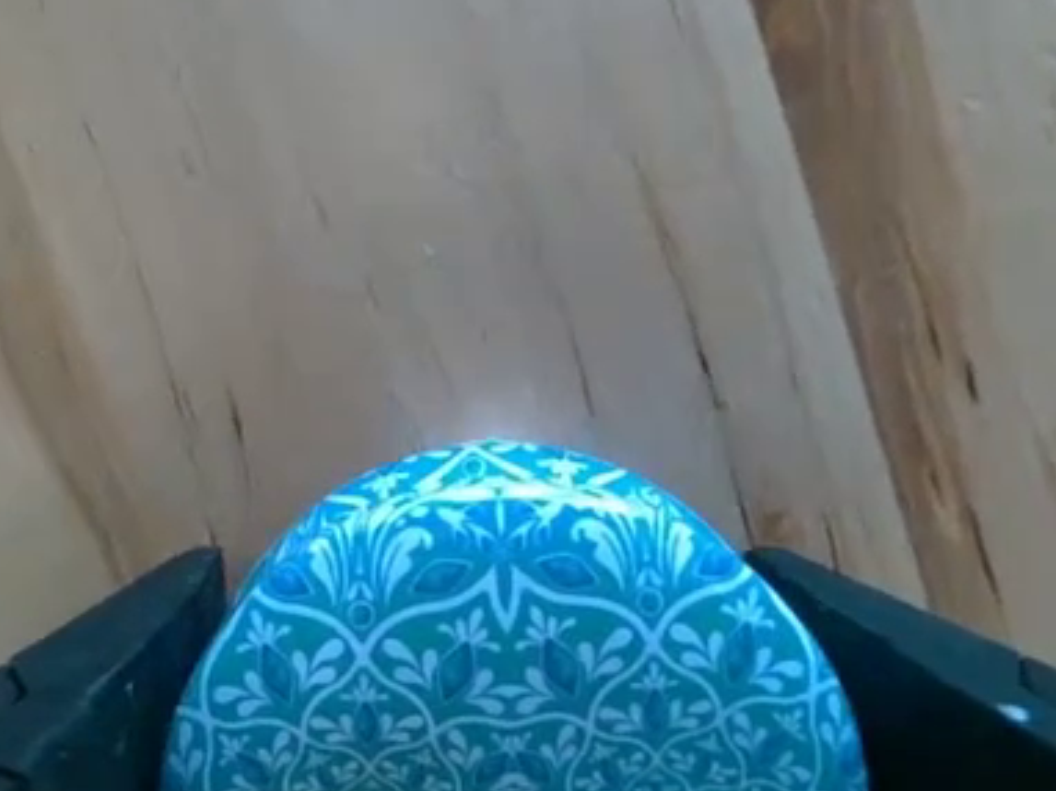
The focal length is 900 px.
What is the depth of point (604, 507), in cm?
7.4
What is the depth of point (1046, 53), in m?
0.092
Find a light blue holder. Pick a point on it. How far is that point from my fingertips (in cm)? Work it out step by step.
Where the fingertips would meet: pixel (501, 584), depth: about 10.9 cm
Light blue holder: pixel (512, 731), depth: about 7.4 cm
Ahead = object depth - fingertip depth = 7.4 - 10.9 = -3.5 cm
Right of the fingertips: about -0.2 cm
Down from the fingertips: about 0.6 cm
Total distance = sqrt(ahead^2 + right^2 + down^2) = sqrt((-3.5)^2 + (-0.2)^2 + 0.6^2) = 3.6 cm
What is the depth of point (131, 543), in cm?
10.9
